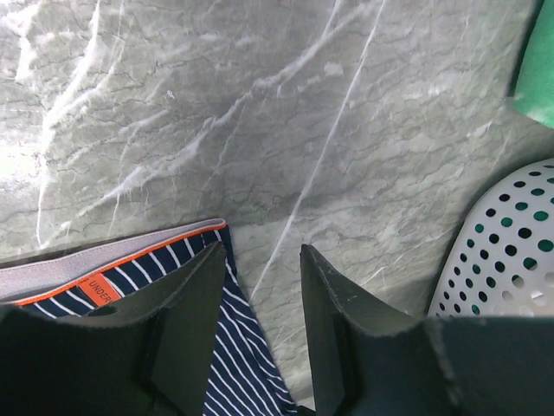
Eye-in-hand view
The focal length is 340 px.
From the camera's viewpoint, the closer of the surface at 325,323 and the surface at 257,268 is the surface at 325,323.
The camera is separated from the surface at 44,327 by 40 millimeters.
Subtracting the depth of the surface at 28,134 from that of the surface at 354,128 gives 46 millimeters.
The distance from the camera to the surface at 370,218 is 193 millimeters.
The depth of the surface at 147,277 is 153 millimeters.
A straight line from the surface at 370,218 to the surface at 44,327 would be 173 millimeters long.
